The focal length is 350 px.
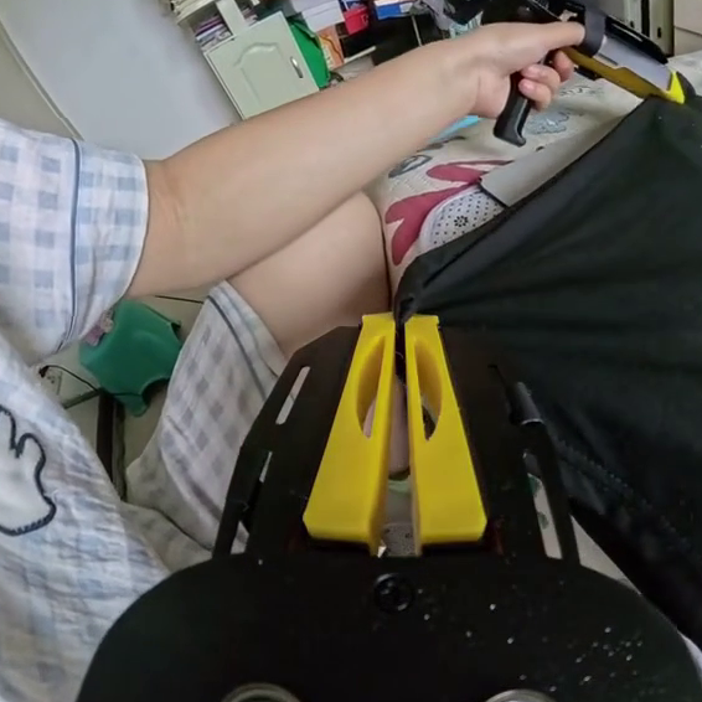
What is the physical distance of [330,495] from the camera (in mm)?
67

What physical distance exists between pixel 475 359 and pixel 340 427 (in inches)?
1.69

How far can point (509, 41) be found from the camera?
162 millimetres

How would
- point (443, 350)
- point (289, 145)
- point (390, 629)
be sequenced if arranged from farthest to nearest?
point (289, 145)
point (443, 350)
point (390, 629)

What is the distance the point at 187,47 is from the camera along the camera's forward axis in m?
1.79

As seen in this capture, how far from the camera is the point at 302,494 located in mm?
68

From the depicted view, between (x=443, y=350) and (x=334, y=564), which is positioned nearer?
(x=334, y=564)

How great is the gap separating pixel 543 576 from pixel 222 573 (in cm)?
5.3

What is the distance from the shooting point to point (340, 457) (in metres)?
0.07

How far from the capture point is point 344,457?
0.245 feet

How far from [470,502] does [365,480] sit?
22 millimetres

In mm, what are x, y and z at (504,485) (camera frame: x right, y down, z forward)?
(30, 28, 64)

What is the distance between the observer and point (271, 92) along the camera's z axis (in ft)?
5.70

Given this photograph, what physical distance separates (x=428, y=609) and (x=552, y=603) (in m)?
0.02

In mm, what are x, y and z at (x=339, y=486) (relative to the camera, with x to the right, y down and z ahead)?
(-3, 28, 69)

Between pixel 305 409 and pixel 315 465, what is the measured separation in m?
0.02

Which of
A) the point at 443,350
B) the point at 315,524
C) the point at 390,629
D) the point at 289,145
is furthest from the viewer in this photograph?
the point at 289,145

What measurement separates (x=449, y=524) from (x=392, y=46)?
8.877ft

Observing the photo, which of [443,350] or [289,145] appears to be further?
[289,145]

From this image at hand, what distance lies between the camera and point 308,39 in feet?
5.50

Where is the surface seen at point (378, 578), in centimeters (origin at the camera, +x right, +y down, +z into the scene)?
(0.4, 3.6, 4.9)

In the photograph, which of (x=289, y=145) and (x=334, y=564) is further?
(x=289, y=145)

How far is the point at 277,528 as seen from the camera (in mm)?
62
